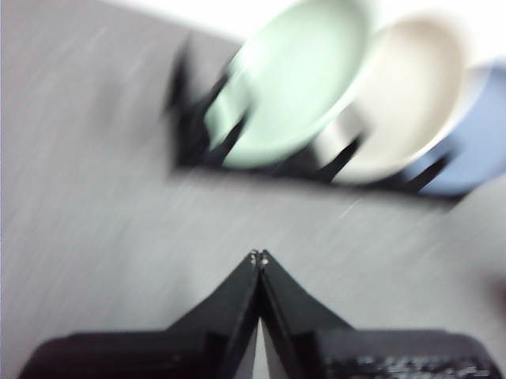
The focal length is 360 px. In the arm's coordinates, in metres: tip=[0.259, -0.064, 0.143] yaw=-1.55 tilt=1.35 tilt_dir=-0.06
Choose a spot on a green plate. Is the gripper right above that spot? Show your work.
Green plate: at (296, 79)
Where the gripper would land: below the image
Offset right in the image ≈ 0.042 m
Offset up in the image ≈ 0.281 m
Image right, in the arm's axes = (cos(yaw), sin(yaw)) = (cos(-1.55), sin(-1.55)) = (0.021, -1.000)
Image up, in the arm's axes = (-sin(yaw), cos(yaw)) = (1.000, 0.021)
Move = offset right · image right + offset up · image up = 0.042 · (0.021, -1.000) + 0.281 · (1.000, 0.021) = (0.282, -0.036) m
Goal = tip + move = (0.259, -0.064) + (0.282, -0.036) = (0.541, -0.100) m
Distance to move = √(0.282² + (-0.036)²) = 0.284 m
Lined up (within 0.02 m)? 0.284 ≥ 0.02, so no
